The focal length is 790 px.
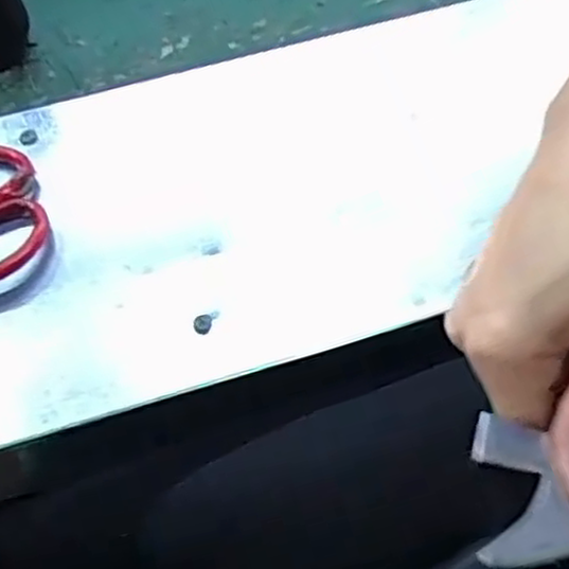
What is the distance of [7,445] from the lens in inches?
15.36

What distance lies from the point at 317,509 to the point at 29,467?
153 mm

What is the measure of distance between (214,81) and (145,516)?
290 millimetres

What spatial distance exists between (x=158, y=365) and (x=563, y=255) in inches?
9.11

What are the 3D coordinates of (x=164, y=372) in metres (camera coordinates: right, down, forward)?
(-0.063, 0.046, 0.410)

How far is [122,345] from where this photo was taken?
1.372ft

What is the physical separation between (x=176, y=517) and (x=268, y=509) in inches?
1.91

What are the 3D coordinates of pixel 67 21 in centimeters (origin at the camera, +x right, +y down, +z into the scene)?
(-16.7, -20.2, 59.7)

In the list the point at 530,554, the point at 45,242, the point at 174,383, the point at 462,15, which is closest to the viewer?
the point at 530,554

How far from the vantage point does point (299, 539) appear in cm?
41.7

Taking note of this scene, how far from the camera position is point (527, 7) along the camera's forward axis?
1.911 ft

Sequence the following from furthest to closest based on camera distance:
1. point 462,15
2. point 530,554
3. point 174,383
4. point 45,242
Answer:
point 462,15, point 45,242, point 174,383, point 530,554

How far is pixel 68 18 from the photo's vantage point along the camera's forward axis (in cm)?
60.0

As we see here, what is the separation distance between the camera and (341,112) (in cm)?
57.3

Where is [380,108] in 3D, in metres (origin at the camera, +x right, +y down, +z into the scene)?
(0.070, -0.129, 0.581)

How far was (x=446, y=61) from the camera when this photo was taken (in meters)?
0.581

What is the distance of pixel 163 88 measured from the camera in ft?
1.731

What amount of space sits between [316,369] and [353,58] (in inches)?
9.65

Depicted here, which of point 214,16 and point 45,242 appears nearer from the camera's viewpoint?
point 45,242

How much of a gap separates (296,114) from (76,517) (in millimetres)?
309

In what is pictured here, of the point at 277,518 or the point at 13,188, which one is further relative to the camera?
the point at 13,188

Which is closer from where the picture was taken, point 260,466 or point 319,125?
point 260,466

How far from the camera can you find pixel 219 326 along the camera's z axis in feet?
1.393
